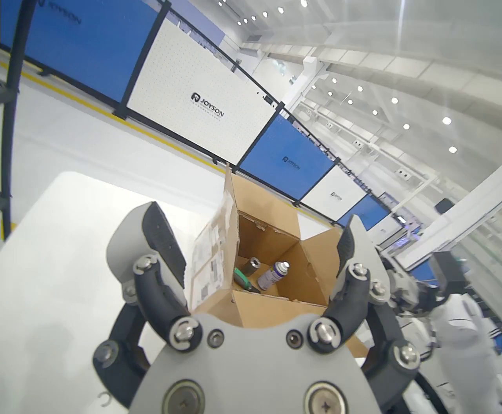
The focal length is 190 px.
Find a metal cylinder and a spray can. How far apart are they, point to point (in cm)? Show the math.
Metal cylinder: at (253, 263), depth ≈ 55.0 cm
Spray can: at (279, 269), depth ≈ 51.9 cm
Difference in the image plane ≈ 7.3 cm
Depth difference = 55.0 - 51.9 = 3.1 cm
Total distance = √(difference in the image plane² + depth difference²) = √(7.3² + 3.1²) = 7.9 cm
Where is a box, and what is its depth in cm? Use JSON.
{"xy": [253, 223], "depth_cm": 53.2}
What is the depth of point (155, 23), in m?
1.606
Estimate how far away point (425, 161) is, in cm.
574.3
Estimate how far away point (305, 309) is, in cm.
38.7
